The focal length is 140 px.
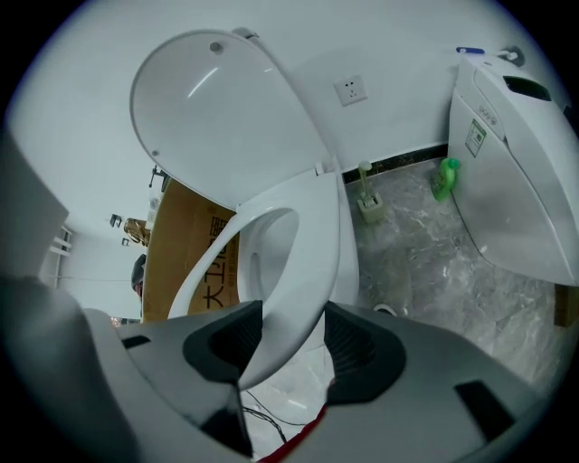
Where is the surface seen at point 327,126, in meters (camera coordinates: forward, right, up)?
(0.405, 0.127, 0.384)

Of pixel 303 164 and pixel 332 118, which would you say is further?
pixel 332 118

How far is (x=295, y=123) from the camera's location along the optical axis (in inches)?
7.86

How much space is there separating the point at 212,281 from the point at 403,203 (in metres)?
0.853

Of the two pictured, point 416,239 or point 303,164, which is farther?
point 416,239

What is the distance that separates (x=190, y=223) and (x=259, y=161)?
32.8 cm

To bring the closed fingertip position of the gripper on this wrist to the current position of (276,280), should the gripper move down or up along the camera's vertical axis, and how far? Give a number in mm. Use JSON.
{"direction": "down", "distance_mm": 109}

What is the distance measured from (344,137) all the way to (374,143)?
0.142 m

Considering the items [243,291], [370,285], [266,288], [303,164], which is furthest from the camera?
[370,285]

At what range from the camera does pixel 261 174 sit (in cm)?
31.7

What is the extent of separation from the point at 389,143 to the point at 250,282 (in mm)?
748

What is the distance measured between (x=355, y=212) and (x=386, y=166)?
284mm

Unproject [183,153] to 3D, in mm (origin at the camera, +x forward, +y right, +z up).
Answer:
(235, -244, 183)

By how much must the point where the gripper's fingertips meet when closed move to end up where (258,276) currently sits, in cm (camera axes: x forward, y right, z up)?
(33.0, -10.2, -8.7)

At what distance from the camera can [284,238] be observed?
47.7 cm

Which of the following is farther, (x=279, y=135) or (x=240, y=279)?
(x=240, y=279)

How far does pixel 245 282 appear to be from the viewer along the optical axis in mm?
369

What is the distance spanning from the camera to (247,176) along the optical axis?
0.320 meters

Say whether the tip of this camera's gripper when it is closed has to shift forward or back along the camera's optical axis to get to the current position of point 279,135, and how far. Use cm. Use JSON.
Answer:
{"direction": "forward", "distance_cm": 11.5}

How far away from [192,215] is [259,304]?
1.550 feet

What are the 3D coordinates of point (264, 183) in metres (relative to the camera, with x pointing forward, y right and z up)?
(0.343, -0.070, 0.134)

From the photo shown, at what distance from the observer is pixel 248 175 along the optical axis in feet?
1.040

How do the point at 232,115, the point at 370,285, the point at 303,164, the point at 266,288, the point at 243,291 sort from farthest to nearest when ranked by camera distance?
the point at 370,285
the point at 266,288
the point at 243,291
the point at 303,164
the point at 232,115

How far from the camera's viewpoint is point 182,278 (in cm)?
34.8

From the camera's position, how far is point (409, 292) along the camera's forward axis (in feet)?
1.381

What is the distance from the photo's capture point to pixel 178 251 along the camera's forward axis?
357 millimetres

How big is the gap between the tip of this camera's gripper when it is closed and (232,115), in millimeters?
283
